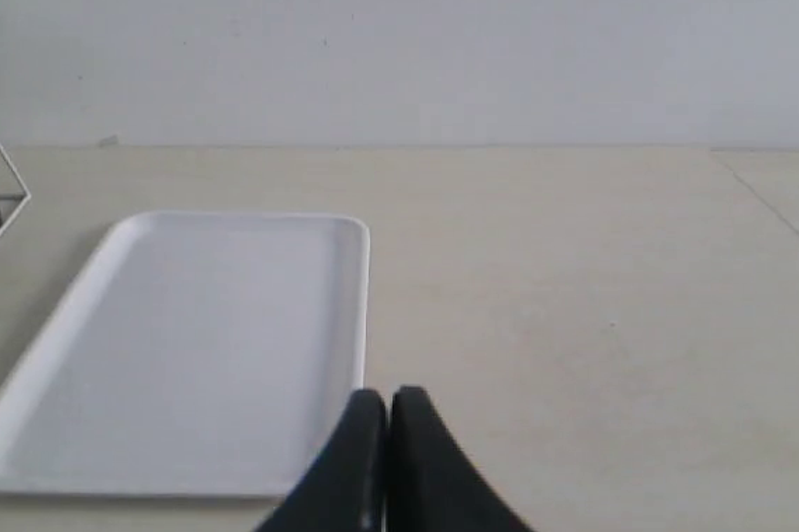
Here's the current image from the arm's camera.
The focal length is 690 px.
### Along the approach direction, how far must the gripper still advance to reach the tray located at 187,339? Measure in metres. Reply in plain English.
Something like 0.284 metres.

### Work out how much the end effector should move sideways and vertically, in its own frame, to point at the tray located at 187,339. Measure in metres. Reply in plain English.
You'd move 0.125 metres to the left and 0.127 metres down.

